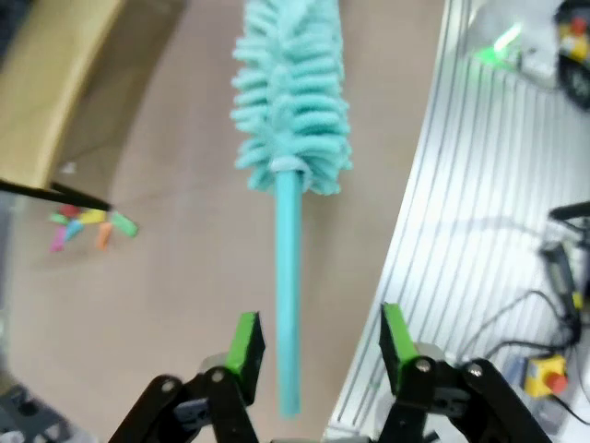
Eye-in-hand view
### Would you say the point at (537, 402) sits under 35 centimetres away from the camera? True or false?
false

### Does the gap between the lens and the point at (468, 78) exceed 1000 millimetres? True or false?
false

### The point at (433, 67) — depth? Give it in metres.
0.441 metres

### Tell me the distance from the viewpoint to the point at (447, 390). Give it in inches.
3.4 inches

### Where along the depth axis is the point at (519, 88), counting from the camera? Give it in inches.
22.6 inches

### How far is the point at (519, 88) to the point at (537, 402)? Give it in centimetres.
69.0 centimetres

